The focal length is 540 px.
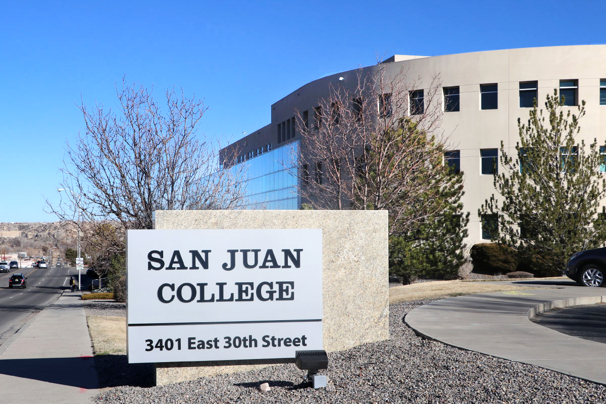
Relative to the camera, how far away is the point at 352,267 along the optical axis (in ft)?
26.0

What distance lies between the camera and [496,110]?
30.1 m

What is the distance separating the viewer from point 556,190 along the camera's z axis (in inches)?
899

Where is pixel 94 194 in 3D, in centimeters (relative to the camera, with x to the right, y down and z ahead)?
(-717, -25, 1872)

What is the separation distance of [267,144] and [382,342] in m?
41.2

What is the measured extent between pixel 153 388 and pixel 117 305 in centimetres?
2283

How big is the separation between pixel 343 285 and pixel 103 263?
28792 millimetres

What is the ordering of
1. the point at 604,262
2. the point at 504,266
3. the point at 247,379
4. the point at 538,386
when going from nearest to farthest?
1. the point at 538,386
2. the point at 247,379
3. the point at 604,262
4. the point at 504,266

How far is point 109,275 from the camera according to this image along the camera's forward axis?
35844 mm

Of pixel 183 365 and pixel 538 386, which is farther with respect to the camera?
pixel 183 365

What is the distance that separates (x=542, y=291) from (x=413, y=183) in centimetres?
478

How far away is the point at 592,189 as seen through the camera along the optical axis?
22.5 metres

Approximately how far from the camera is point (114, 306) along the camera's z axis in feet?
90.4

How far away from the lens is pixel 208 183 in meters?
18.8

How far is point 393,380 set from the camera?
240 inches

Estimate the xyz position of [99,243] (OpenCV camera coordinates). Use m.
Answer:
(-7.89, 1.62, 21.09)

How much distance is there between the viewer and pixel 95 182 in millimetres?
18594

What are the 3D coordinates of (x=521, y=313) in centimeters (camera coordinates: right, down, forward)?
(438, 223, 1088)

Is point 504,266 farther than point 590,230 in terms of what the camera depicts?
Yes

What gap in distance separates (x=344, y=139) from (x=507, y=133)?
1700cm

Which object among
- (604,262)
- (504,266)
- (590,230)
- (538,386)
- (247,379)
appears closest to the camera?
(538,386)

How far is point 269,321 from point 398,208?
33.5 feet

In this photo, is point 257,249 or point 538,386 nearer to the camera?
point 538,386
